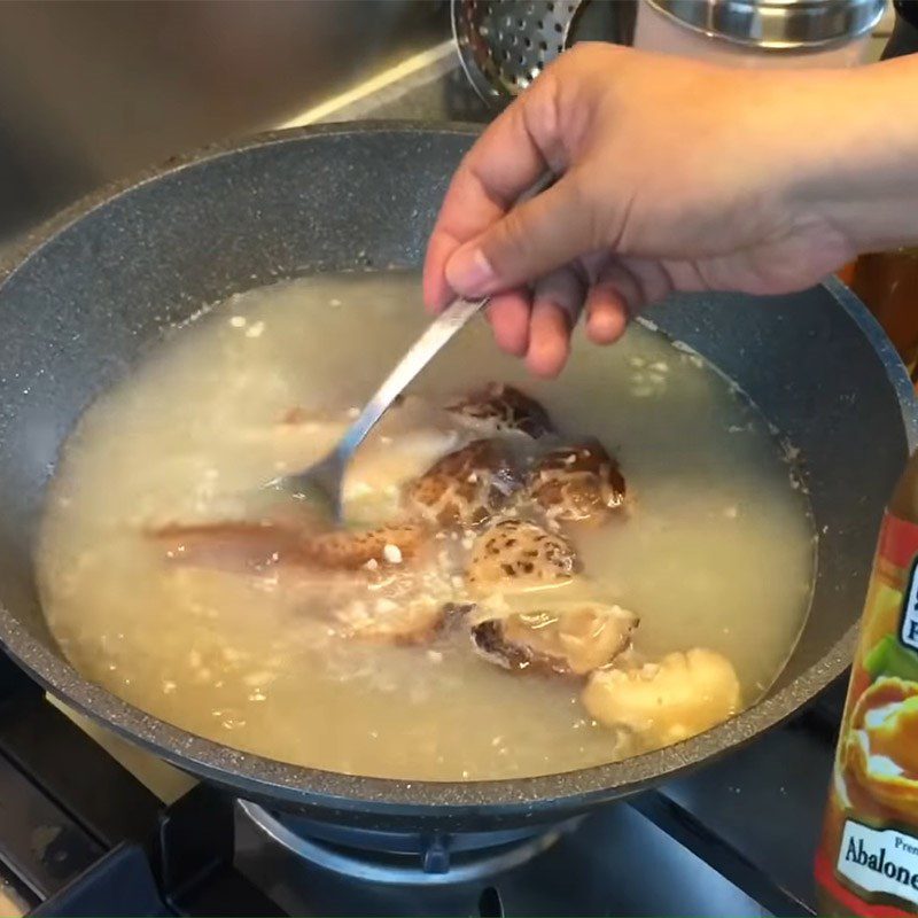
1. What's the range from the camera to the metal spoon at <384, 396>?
63.8cm
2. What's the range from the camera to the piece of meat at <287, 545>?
62.2cm
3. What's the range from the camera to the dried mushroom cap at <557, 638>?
58.9cm
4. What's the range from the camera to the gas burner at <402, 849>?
57.2cm
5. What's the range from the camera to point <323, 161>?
70.3cm
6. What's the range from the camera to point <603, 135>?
56.7cm
